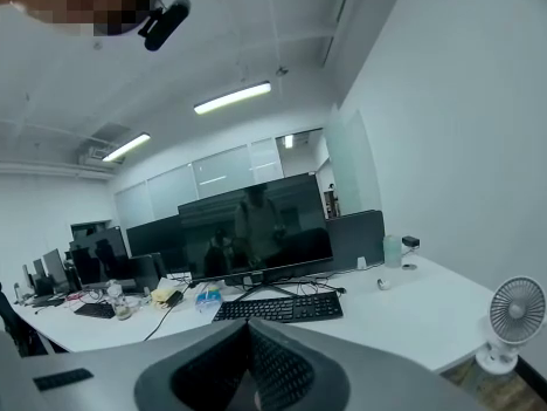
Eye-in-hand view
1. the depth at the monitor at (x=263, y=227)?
~27 inches
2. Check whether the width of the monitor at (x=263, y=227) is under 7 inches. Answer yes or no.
no
